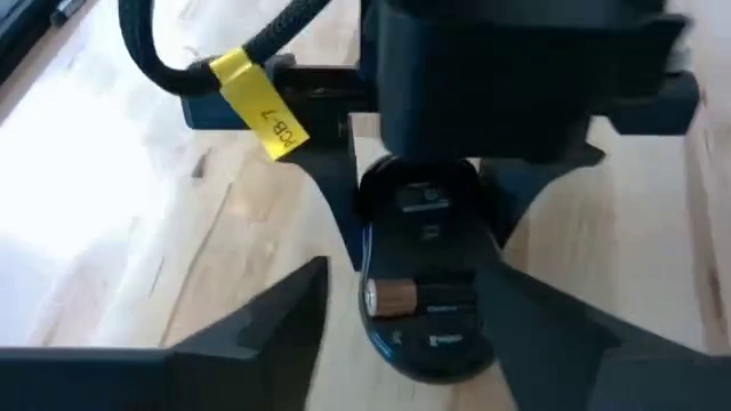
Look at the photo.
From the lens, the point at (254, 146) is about 23.7 cm away.
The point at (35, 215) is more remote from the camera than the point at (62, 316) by 3.1 cm.
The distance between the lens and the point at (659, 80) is 7.6 cm.
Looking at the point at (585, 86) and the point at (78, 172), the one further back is the point at (78, 172).
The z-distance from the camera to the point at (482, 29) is 6.9 cm.
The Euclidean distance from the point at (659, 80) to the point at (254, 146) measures 21.0 cm.
